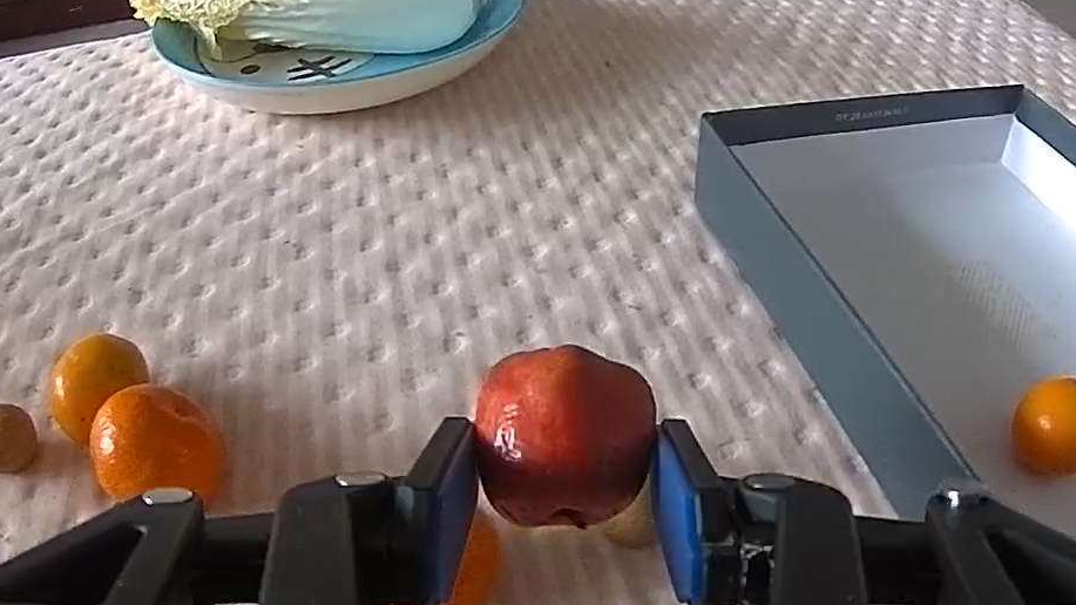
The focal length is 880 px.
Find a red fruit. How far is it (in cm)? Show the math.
Position in the image: (561, 435)
Edges: (556, 527), (571, 345)
Size in pixels = sqrt((571 - 556)**2 + (527 - 345)**2) = 183 px
Physical size ~ 3.1 cm
Depth = focal length * physical size / size in pixels = 880 * 3.1 / 183 = 14.9 cm
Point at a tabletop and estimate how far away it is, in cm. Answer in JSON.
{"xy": [285, 251], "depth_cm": 32.8}
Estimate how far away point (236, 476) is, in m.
0.241
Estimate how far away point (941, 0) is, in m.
0.580
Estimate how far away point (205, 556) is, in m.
0.089
